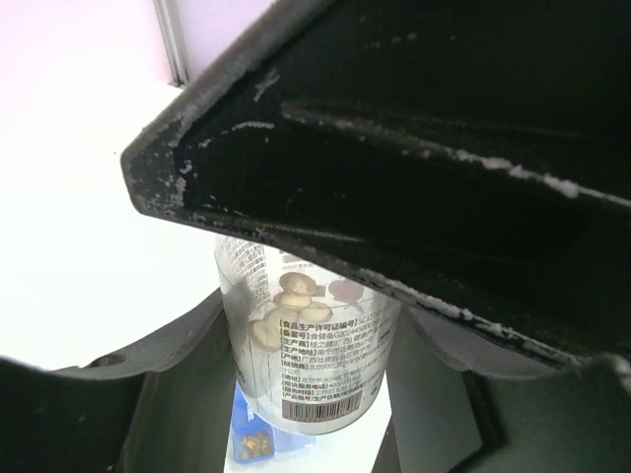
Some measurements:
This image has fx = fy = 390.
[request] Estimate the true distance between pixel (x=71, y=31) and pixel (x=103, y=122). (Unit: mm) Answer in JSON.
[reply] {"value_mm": 167}
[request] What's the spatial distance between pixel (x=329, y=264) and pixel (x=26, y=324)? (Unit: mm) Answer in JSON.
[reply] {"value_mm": 554}
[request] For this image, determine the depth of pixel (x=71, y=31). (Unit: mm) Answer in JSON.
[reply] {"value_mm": 631}
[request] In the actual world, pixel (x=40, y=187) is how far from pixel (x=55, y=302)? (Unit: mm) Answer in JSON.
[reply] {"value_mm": 248}
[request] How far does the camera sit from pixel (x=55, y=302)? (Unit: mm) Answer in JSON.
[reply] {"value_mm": 495}
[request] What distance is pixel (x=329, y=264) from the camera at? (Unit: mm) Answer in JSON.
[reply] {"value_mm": 67}
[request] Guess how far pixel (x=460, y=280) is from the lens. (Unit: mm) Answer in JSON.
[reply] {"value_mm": 62}
